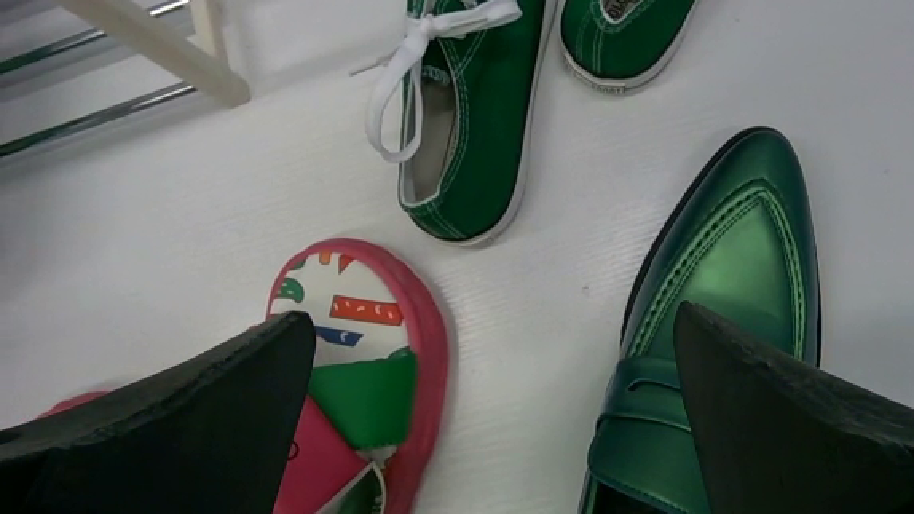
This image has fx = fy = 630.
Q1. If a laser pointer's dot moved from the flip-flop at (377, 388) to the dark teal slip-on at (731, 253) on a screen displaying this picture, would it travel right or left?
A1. right

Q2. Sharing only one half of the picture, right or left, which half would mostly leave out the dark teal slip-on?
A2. left

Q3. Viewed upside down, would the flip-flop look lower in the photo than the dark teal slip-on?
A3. no

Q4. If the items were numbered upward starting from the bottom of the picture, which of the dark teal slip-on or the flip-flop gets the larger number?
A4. the dark teal slip-on

